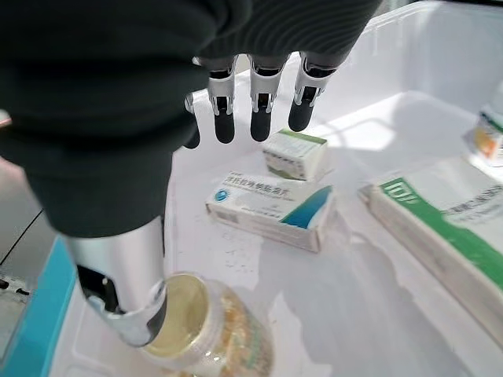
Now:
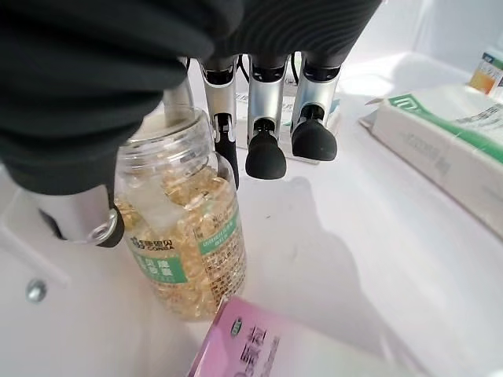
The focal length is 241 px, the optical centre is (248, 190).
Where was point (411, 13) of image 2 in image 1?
[403, 66]
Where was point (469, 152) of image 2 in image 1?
[463, 260]
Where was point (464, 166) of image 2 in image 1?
[460, 272]
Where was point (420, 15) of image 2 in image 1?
[412, 65]
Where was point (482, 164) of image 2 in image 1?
[478, 274]
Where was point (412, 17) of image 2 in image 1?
[404, 69]
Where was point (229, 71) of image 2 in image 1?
on the gripper
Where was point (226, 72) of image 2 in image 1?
on the gripper
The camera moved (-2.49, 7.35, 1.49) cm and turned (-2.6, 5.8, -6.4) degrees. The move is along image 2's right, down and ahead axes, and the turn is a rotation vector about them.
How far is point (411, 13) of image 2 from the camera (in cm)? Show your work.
Same point in image 1: (403, 66)
Lens distortion: small
Corrected for the turn = (403, 66) rotated by (2.6, -5.8, 6.4) degrees = (386, 76)
Disparity in y = 76 - 13 = 63 px
Pixels from centre = 76 - 190 = -114 px
Depth = (focal length * move down - pixels from centre * move ahead) / disparity = (241 * 7.35 - (-114) * 1.49) / 63 = (1771.35 - (-169.86)) / 63 = 1941.21 / 63 = 30.8 cm
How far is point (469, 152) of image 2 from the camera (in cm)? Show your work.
Same point in image 1: (463, 260)
Lens distortion: small
Corrected for the turn = (463, 260) rotated by (2.6, -5.8, 6.4) degrees = (413, 263)
Disparity in y = 263 - 152 = 111 px
Pixels from centre = 263 - 190 = 73 px
Depth = (focal length * move down - pixels from centre * move ahead) / disparity = (241 * 7.35 - 73 * 1.49) / 111 = (1771.35 - 108.77) / 111 = 1662.58 / 111 = 15.0 cm
